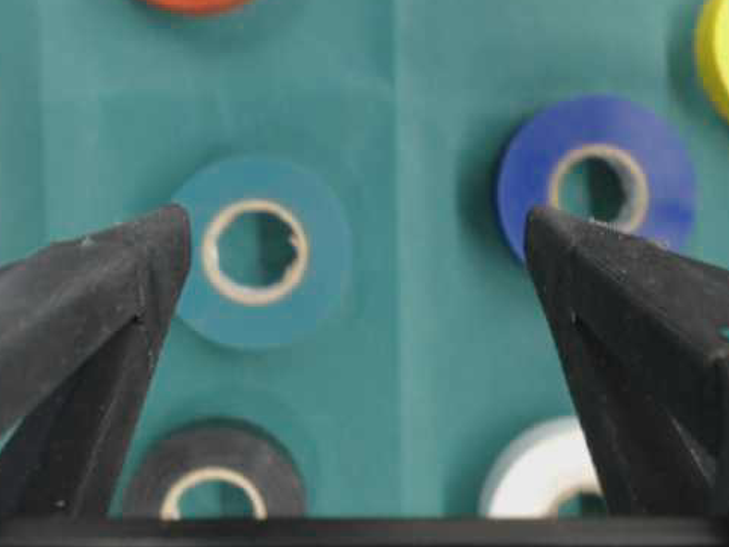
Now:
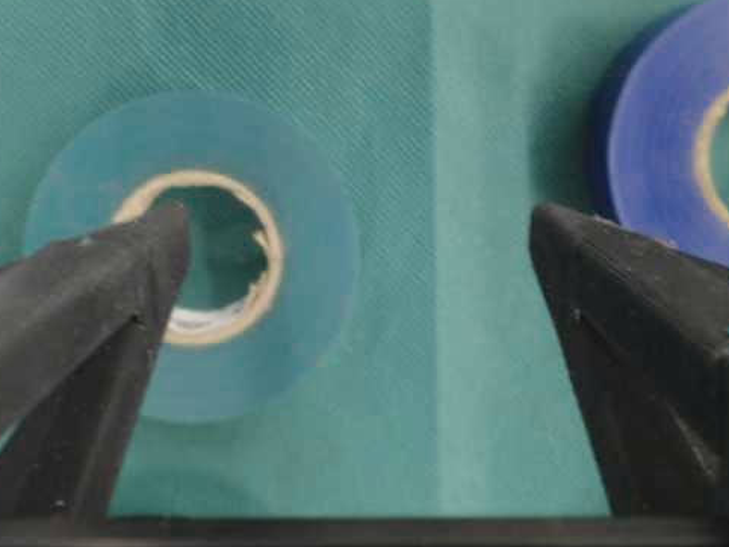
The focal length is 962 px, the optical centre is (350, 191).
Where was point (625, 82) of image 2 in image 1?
[508, 151]
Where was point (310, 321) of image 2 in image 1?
[323, 290]
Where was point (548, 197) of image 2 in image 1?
[467, 221]
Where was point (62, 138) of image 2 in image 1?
[175, 183]
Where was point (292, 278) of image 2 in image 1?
[313, 265]
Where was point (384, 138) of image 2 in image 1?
[368, 184]
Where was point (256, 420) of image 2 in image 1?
[288, 357]
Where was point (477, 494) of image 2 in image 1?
[425, 406]
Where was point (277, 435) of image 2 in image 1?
[301, 367]
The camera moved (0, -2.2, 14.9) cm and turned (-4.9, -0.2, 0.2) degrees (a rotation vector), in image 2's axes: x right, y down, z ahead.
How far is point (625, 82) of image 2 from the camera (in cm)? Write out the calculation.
Same point in image 1: (508, 151)
Lens distortion: small
With the camera's turn undone = (508, 151) rotated by (4.9, 0.2, -0.2) degrees = (512, 67)
Disparity in x = 512 - 625 = -113 px
Pixels from centre = 512 - 350 = 162 px
Depth = (focal length * move right - pixels from centre * move ahead) / disparity = (962 * 0 - 162 * 14.9) / (-113) = (0 - 2413.8) / (-113) = -2413.8 / (-113) = 21.4 cm
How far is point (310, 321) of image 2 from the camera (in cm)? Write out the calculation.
Same point in image 1: (323, 290)
Lens distortion: small
With the camera's turn undone = (323, 290) rotated by (4.9, 0.2, -0.2) degrees = (327, 207)
Disparity in y = 207 - 321 = -114 px
Pixels from centre = 207 - 191 = 16 px
Depth = (focal length * move down - pixels from centre * move ahead) / disparity = (962 * (-2.2) - 16 * 14.9) / (-114) = (-2116.4 - 238.4) / (-114) = -2354.8 / (-114) = 20.7 cm
